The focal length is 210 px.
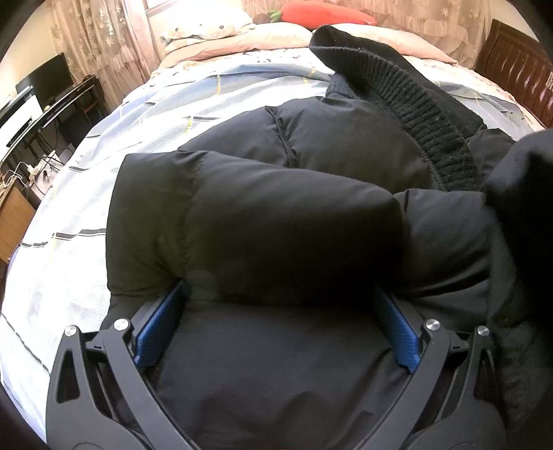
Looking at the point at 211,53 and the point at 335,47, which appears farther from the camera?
the point at 211,53

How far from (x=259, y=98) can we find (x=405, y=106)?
189 millimetres

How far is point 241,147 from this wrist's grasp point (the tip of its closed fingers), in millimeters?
88

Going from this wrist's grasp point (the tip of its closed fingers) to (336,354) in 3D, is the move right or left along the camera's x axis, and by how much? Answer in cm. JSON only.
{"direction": "right", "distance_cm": 2.4}

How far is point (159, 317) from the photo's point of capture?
73 mm

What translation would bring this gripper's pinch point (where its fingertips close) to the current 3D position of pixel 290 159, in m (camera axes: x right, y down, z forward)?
(0.009, -0.074, 0.001)

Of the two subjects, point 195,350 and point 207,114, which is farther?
point 207,114

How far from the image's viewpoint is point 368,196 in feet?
0.261

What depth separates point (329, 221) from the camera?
7.9cm

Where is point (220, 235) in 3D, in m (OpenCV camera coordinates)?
(-0.023, 0.006, 0.084)

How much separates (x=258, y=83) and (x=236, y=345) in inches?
13.52

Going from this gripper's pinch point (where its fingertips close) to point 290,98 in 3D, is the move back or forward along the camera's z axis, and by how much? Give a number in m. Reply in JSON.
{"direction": "forward", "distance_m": 0.117}

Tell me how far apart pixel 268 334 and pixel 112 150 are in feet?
1.175

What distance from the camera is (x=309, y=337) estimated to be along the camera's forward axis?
78 mm

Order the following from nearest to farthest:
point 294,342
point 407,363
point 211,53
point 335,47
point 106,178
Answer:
point 407,363 < point 294,342 < point 106,178 < point 335,47 < point 211,53

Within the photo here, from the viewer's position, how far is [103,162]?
0.238 metres

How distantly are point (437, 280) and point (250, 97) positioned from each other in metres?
0.300

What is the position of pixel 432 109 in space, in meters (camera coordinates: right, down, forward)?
(0.153, -0.109, 0.144)

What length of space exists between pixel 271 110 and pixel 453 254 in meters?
0.169

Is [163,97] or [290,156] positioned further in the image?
[163,97]

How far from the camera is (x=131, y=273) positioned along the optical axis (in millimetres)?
88

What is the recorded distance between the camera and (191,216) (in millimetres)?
85

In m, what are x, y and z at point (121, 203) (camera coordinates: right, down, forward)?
(-0.078, -0.009, 0.086)

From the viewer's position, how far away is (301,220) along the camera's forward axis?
0.260 feet

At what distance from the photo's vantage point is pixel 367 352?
69mm

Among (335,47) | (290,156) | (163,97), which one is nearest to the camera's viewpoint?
(290,156)

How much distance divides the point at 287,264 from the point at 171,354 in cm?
6.3
